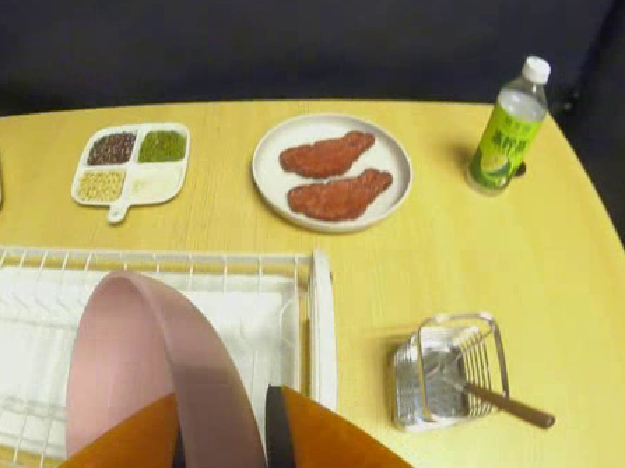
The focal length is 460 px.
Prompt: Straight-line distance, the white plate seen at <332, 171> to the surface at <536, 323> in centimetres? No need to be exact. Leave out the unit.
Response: 32

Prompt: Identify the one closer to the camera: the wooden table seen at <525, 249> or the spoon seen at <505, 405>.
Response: spoon

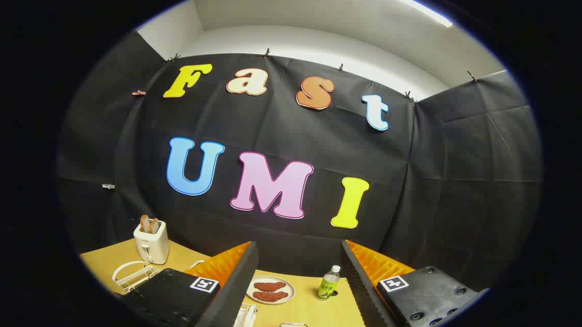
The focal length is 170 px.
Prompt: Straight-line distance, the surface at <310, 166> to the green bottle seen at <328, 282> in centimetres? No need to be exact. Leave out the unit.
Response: 54

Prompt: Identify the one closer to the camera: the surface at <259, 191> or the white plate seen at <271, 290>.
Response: white plate seen at <271, 290>

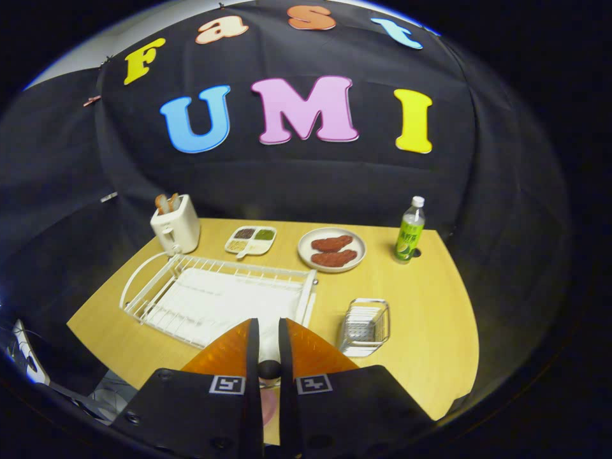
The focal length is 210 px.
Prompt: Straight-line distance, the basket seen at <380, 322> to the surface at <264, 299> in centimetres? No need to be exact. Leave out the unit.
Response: 25

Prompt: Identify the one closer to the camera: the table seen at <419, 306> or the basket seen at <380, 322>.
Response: basket

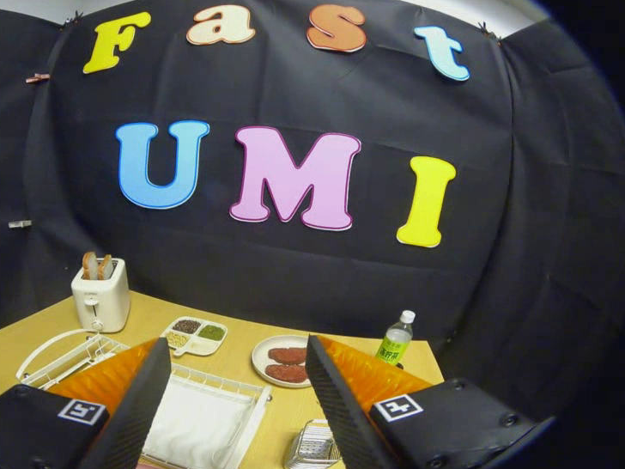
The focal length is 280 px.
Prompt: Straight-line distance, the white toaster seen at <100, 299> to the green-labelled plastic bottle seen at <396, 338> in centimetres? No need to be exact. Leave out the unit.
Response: 64

